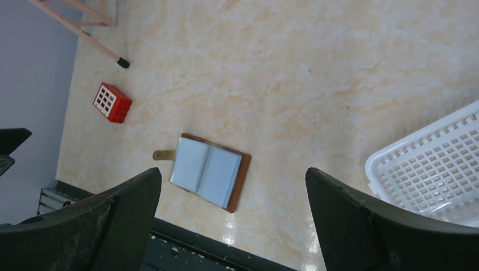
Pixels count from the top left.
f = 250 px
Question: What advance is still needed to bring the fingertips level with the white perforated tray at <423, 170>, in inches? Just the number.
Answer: 3.1

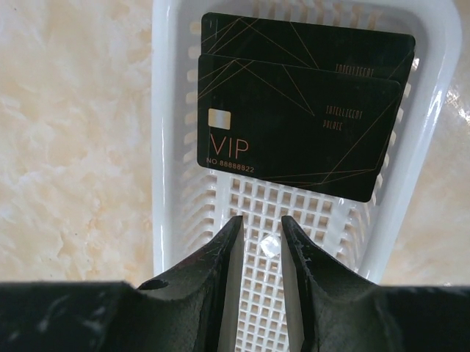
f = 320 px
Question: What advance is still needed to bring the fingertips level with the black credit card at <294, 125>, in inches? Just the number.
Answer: 1.1

